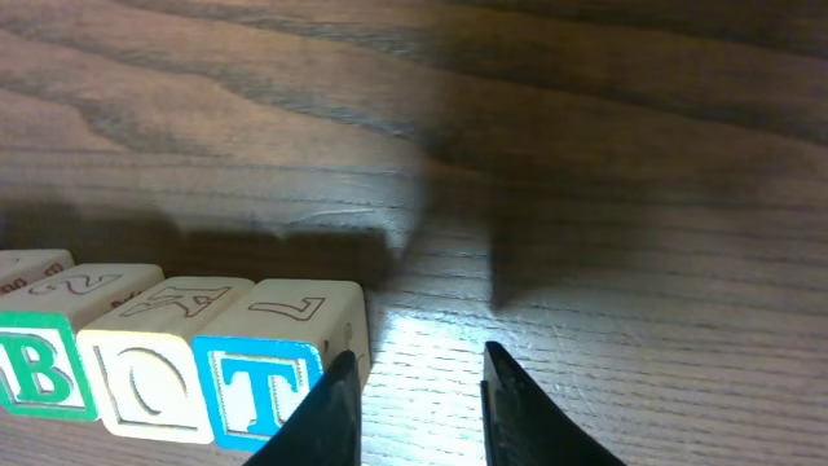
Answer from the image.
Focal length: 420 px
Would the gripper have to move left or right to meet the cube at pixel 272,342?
That's left.
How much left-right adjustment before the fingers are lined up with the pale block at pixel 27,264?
Looks like 10.6cm to the left.
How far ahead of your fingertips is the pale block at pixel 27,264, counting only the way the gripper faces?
The pale block at pixel 27,264 is 2.9cm ahead.
